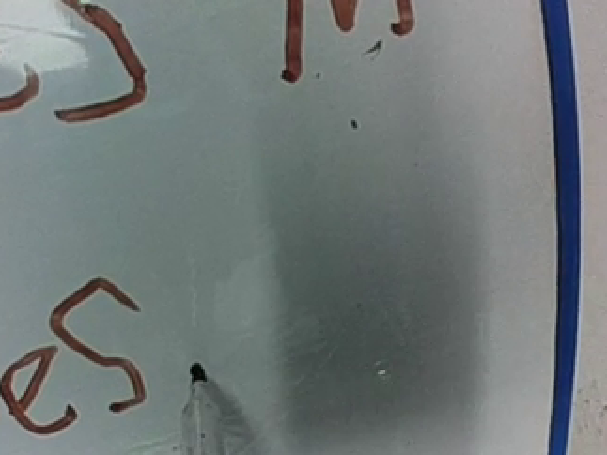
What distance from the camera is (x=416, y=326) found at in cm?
14.5

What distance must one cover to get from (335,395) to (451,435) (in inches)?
1.44

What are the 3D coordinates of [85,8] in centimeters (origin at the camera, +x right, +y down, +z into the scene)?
(-3.8, -3.9, 10.6)

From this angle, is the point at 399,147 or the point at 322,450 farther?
the point at 322,450

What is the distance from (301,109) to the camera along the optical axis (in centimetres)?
12.0

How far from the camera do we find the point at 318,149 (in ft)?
0.407

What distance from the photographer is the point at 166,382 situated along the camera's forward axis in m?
0.141

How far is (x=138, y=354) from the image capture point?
0.447ft

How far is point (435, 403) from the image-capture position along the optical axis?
0.155m

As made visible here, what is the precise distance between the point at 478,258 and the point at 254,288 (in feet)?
0.162

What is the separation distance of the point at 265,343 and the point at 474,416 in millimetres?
61

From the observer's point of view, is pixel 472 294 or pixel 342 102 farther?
pixel 472 294

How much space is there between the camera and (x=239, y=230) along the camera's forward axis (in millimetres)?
128

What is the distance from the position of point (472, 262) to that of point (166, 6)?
8.3 cm

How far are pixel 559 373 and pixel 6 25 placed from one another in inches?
5.92

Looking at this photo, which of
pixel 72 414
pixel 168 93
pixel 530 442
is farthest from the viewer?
pixel 530 442

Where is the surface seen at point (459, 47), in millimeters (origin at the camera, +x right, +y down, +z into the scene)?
(31, -34, 120)

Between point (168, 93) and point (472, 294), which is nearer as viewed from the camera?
point (168, 93)

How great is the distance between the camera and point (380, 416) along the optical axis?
0.505 feet

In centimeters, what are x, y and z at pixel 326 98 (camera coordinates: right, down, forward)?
(0.4, -2.4, 12.0)

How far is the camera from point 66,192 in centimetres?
11.9

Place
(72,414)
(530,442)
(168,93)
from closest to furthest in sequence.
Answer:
(168,93), (72,414), (530,442)

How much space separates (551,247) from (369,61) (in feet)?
0.201
